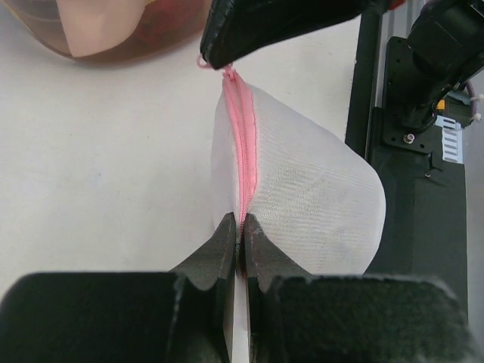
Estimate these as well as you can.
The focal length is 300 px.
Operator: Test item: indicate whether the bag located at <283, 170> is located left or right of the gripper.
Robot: right
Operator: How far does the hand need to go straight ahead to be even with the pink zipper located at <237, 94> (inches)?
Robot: 2.5 in
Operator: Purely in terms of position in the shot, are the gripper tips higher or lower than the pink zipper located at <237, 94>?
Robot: lower
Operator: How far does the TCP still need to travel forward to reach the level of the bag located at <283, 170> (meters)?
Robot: 0.026 m
